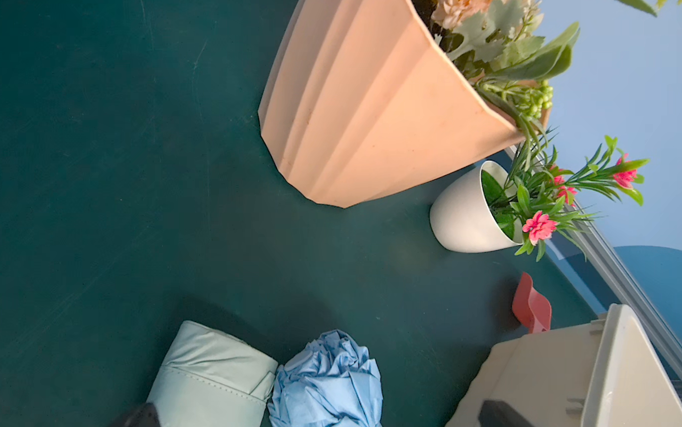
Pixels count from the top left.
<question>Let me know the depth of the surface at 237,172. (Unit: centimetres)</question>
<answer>Approximately 27.8 centimetres</answer>
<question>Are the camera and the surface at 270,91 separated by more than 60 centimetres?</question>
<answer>Nope</answer>
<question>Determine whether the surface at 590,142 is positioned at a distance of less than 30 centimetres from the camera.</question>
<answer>Nope</answer>
